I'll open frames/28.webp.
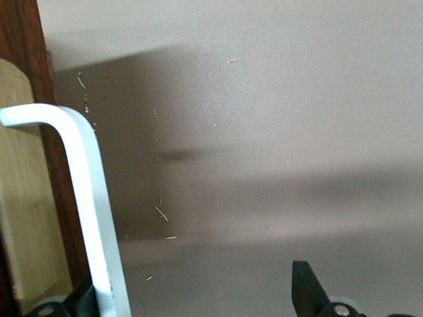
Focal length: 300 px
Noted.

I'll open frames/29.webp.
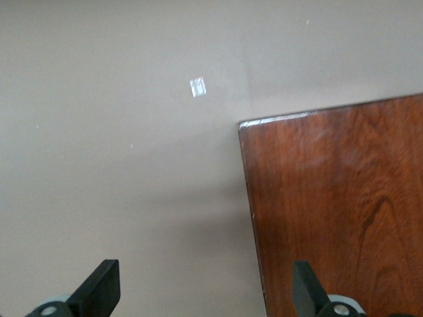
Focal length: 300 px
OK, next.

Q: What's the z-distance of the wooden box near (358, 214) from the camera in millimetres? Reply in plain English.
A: The depth of the wooden box near (358, 214) is 336 millimetres.
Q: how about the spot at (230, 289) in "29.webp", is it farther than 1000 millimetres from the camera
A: Nope.
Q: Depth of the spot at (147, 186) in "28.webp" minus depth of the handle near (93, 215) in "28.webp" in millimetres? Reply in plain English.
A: The depth of the spot at (147, 186) in "28.webp" exceeds that of the handle near (93, 215) in "28.webp" by 154 millimetres.
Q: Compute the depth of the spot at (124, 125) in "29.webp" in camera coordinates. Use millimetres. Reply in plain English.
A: Along the camera's viewing axis, the spot at (124, 125) in "29.webp" is 555 millimetres out.
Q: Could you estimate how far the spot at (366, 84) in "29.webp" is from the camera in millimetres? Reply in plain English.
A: Along the camera's viewing axis, the spot at (366, 84) in "29.webp" is 518 millimetres out.
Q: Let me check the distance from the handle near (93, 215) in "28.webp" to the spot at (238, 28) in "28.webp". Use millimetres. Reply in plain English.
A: The spot at (238, 28) in "28.webp" lies at a distance from the handle near (93, 215) in "28.webp" of about 190 millimetres.
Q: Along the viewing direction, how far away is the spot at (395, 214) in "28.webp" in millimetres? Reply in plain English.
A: Measured from the camera, the spot at (395, 214) in "28.webp" is 234 millimetres away.
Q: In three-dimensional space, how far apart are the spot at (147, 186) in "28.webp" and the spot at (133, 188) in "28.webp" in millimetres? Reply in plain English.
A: Measured point to point, the spot at (147, 186) in "28.webp" and the spot at (133, 188) in "28.webp" are 14 millimetres apart.
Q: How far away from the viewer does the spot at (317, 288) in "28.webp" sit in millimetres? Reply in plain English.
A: The spot at (317, 288) in "28.webp" appears at a camera distance of 118 millimetres.
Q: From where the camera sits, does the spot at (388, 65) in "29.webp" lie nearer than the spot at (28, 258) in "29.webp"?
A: Yep.
